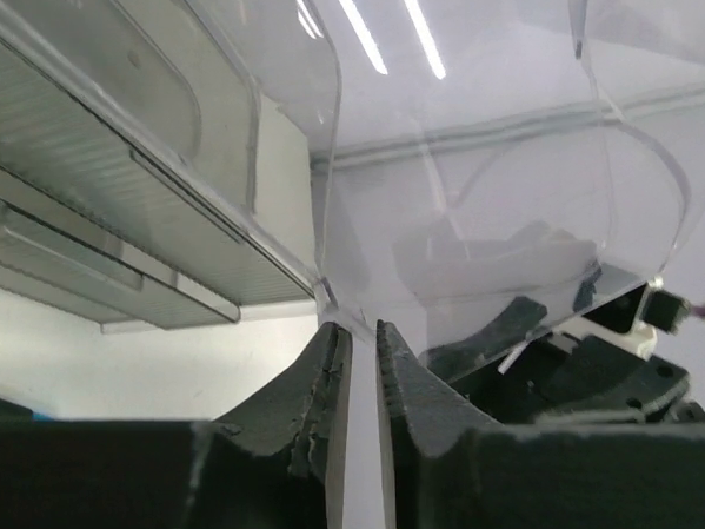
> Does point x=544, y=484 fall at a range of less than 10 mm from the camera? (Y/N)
N
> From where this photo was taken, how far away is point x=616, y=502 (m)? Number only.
0.030
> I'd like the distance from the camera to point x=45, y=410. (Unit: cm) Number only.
29.0
